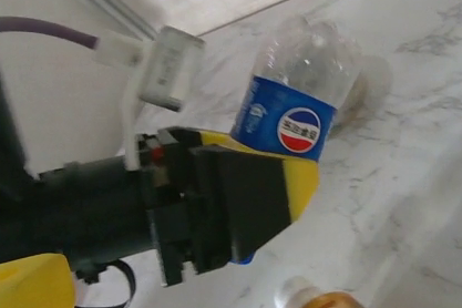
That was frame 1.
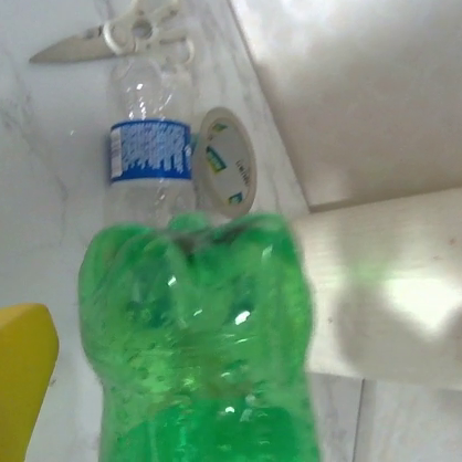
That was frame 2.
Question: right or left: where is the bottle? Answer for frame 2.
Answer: Left

